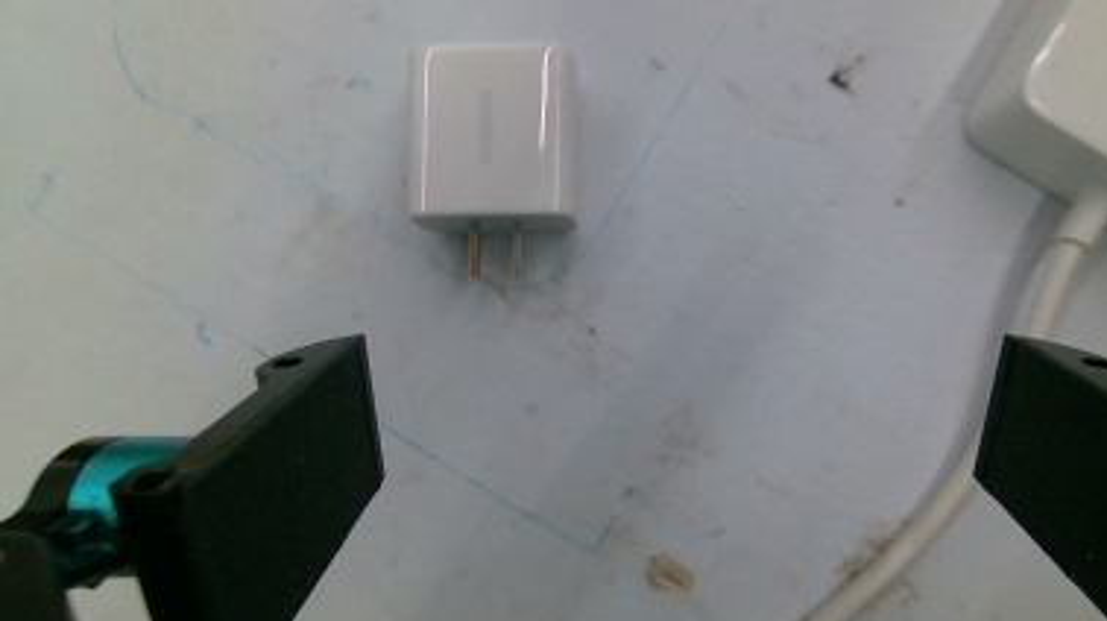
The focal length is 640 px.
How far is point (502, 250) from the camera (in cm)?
20.1
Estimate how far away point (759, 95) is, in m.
0.201
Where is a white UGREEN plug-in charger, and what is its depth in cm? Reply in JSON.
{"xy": [493, 139], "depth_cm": 17.4}
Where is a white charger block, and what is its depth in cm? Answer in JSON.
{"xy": [1105, 106], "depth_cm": 17.1}
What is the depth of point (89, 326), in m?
0.203
